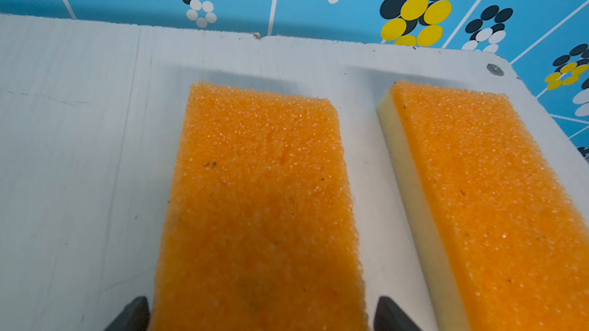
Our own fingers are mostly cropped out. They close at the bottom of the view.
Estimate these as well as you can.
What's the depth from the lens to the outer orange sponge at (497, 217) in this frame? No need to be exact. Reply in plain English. The range from the camera to the outer orange sponge at (497, 217) is 5 inches.
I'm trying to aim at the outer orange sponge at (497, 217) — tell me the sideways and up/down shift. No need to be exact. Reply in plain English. In the wrist camera view, aligning the jaws with the outer orange sponge at (497, 217) takes a move of 4 inches right and 0 inches up.
